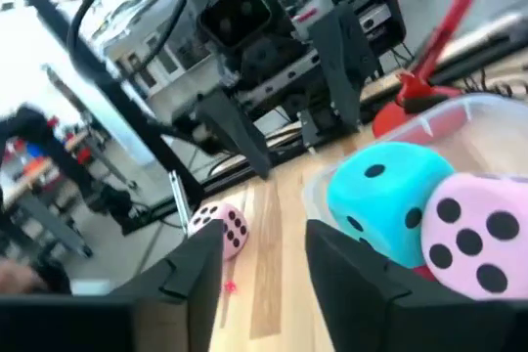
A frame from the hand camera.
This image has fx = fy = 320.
Question: Left or right of the gripper: the pink die located at (x=485, y=218)?
[1] left
[2] right
Answer: 2

Question: How deep is the pink die located at (x=485, y=218) relative to the fingertips, in the gripper's pointing direction?
[1] 0.074 m
[2] 0.043 m
Answer: 1

